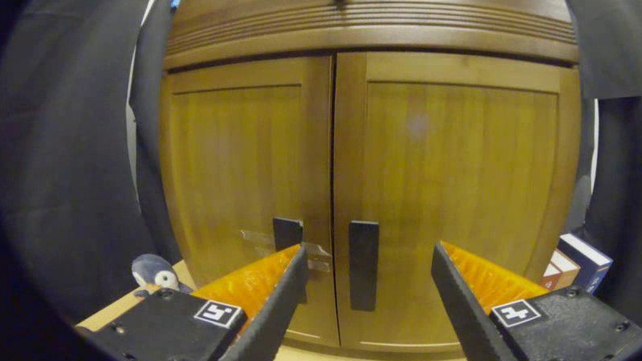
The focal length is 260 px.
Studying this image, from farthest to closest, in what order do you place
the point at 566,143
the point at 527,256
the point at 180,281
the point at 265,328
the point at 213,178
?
1. the point at 180,281
2. the point at 213,178
3. the point at 527,256
4. the point at 566,143
5. the point at 265,328

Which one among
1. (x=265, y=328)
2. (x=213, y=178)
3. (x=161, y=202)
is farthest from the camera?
(x=161, y=202)

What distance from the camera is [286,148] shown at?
0.905 feet

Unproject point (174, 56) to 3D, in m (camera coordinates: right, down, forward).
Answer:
(-0.220, -0.184, 0.283)

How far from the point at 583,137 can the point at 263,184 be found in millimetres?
1160

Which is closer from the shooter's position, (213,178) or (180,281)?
(213,178)

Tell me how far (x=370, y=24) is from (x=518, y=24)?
16.0 centimetres

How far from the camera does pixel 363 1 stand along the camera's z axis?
7.84 inches

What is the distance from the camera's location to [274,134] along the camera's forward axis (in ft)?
0.905

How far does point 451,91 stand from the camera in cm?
20.8

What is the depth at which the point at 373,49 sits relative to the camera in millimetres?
219

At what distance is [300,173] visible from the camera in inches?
11.00

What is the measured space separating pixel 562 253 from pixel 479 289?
47.9cm

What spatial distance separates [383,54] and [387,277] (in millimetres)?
287

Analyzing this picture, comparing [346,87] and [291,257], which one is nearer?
[291,257]

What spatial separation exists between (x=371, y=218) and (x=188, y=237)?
30.4 cm

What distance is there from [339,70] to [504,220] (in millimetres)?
255

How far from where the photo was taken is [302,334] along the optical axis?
15.57 inches

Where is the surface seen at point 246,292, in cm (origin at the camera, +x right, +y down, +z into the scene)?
(-3.6, 5.8, 10.4)

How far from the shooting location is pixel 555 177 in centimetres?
19.3

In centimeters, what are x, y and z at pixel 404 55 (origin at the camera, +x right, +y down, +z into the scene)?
(7.7, -13.6, 21.0)

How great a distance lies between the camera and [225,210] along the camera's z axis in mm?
333

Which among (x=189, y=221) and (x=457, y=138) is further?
(x=189, y=221)
